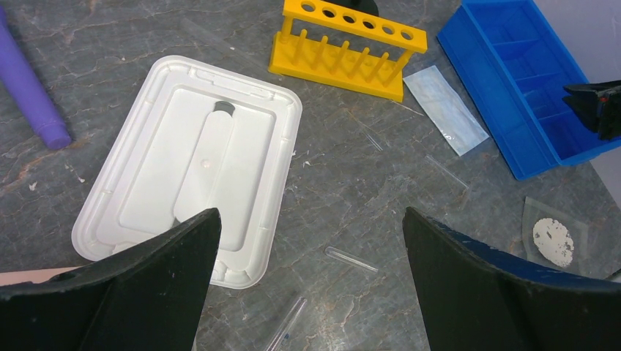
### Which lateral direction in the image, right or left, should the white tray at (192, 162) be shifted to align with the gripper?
right

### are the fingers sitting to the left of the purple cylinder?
no

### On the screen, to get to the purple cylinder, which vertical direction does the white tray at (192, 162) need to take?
up

